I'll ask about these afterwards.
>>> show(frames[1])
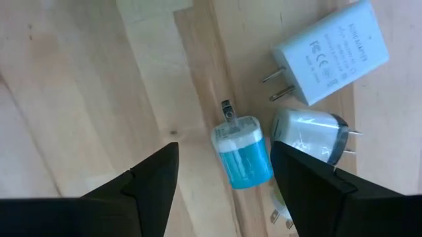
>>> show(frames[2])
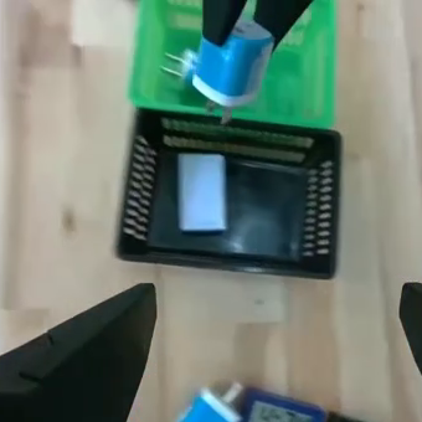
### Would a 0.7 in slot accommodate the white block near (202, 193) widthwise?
No

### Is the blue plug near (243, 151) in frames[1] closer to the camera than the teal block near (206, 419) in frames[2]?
Yes

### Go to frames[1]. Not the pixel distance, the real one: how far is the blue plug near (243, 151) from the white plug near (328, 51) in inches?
2.7

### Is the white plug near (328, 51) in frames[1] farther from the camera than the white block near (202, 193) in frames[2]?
No

